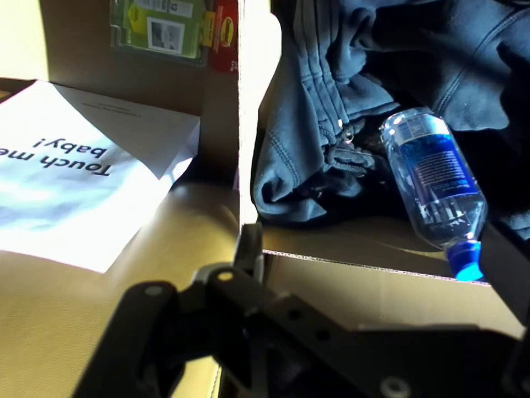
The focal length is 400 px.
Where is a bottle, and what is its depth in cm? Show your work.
Position in the image: (434, 171)
Edge pixels: (408, 109), (476, 280)
Apparent span = sqrt((476 - 408)**2 + (280 - 109)**2) = 184 px
Physical span ~ 18.2 cm
Distance = focal length * physical span / apparent span = 400 * 18.2 / 184 = 39.6 cm
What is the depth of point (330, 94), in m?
0.42
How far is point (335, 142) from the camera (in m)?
0.42
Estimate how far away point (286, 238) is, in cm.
39.6
